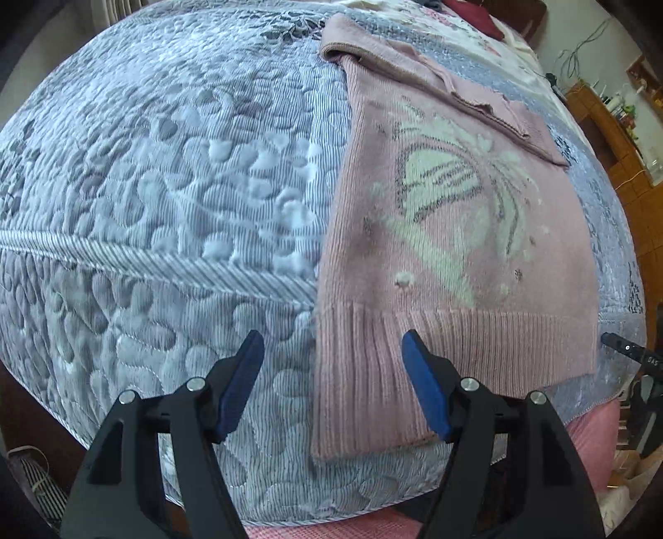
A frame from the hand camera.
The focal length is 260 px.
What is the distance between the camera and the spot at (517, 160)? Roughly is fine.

about 0.26 meters

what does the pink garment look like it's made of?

knitted yarn

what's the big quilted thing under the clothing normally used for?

It's normally used to cover a bed.

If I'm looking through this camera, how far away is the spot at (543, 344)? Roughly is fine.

about 0.18 meters

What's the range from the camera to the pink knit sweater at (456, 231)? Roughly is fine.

about 0.17 meters

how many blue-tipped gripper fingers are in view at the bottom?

There are two blue-tipped fingers.

